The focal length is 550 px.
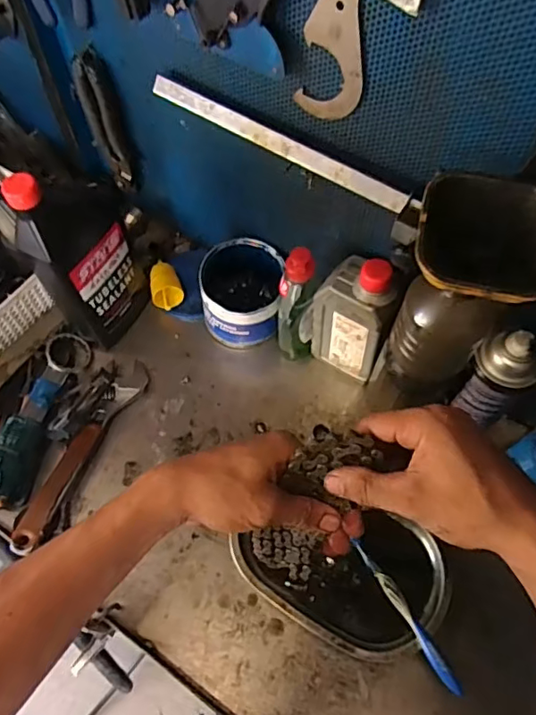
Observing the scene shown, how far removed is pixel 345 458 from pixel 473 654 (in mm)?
290

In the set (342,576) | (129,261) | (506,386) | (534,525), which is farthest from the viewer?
(129,261)

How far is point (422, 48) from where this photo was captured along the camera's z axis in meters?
0.391

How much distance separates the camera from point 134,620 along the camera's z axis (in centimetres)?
53.8

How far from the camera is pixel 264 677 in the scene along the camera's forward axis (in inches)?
20.36

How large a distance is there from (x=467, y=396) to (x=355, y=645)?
25.7cm

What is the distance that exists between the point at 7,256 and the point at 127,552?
1.750ft

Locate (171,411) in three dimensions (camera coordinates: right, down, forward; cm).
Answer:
(-11.6, 6.5, 65.8)

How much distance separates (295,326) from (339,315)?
2.55 inches

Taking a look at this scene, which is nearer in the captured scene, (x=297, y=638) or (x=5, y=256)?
(x=297, y=638)

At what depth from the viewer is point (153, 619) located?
0.540m

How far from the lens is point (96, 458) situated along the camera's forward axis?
2.079 ft

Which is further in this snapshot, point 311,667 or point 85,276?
point 85,276

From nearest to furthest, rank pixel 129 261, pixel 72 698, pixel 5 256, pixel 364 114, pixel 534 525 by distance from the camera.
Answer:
1. pixel 534 525
2. pixel 364 114
3. pixel 129 261
4. pixel 5 256
5. pixel 72 698

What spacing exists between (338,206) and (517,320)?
214 mm

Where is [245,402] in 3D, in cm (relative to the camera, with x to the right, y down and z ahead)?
(-2.8, 5.5, 66.8)

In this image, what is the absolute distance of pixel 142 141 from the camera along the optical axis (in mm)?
661

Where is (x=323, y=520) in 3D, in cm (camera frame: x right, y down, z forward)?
(4.2, 12.2, 41.0)

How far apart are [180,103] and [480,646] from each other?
1.947 feet

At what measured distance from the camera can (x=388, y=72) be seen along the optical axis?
417 mm

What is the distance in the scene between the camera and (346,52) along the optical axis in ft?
1.364

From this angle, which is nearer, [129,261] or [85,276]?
[85,276]

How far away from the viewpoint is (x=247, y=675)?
517 mm
